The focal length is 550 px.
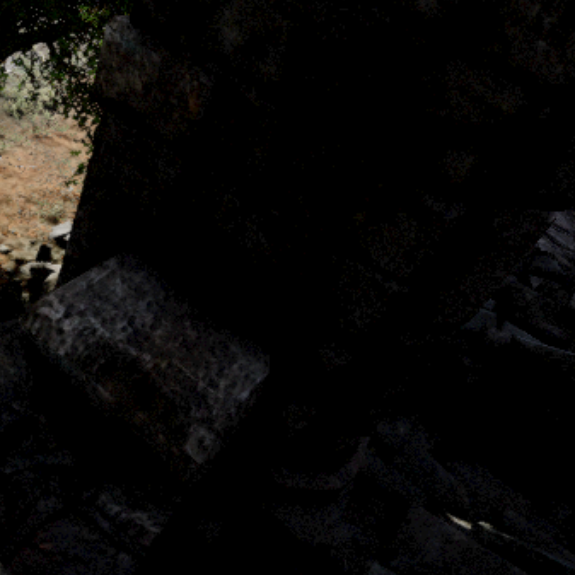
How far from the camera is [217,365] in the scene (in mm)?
1922

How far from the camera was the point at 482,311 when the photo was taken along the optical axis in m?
6.44

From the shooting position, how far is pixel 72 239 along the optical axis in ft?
7.59

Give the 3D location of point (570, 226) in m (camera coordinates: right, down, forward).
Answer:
(6.26, -1.41, 13.96)

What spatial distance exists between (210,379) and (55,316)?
57cm

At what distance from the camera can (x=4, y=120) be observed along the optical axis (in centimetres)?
831

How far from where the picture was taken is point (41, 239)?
6.51 metres

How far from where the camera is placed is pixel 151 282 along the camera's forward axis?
208cm

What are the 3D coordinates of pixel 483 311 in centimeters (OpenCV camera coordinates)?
(204, 26, 644)

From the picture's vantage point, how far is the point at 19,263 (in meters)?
5.99

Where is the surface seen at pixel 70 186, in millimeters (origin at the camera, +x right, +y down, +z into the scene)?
(-3279, -1510, 7718)

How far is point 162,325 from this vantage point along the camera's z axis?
194 cm

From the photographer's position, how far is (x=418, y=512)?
4126mm
